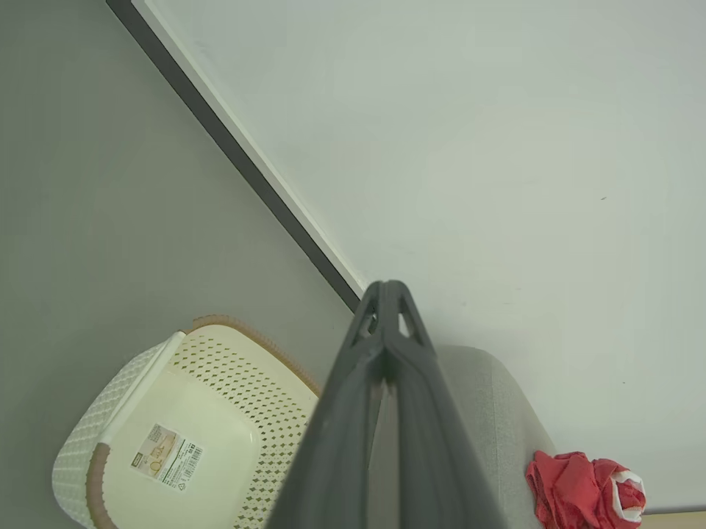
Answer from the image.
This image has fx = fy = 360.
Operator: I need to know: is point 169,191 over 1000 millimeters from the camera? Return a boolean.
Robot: False
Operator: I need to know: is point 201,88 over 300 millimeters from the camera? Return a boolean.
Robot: True
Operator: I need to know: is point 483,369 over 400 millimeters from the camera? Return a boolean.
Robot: True
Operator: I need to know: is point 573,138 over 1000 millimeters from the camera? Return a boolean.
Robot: False
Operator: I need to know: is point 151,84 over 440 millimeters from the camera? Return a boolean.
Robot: True
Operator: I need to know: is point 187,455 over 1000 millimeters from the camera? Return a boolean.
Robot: False
